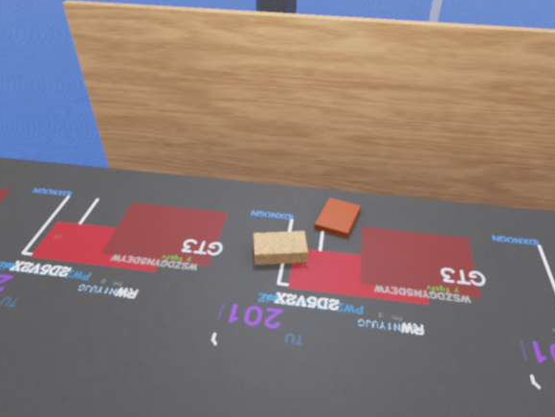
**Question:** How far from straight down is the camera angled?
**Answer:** 51°.

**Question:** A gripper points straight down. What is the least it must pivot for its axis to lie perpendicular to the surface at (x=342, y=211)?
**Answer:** 0°.

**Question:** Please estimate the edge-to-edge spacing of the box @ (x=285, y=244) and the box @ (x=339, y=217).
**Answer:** 3.1 centimeters.

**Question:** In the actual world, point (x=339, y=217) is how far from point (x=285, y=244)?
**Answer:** 10.8 centimeters.

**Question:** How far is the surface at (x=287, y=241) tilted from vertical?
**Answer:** 90°.

